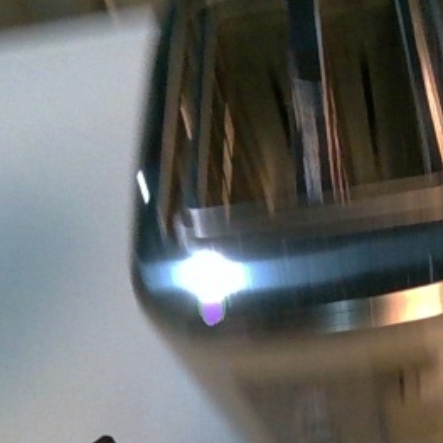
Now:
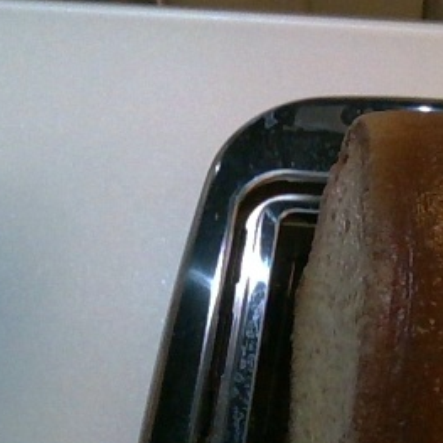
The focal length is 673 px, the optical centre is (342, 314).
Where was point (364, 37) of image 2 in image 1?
out of view
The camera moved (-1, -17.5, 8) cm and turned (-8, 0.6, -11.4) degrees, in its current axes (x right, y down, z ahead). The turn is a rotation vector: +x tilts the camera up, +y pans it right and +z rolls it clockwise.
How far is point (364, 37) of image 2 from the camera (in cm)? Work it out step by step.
In image 1: out of view, so can't triangulate
Depth by eye ≈ 52.3 cm
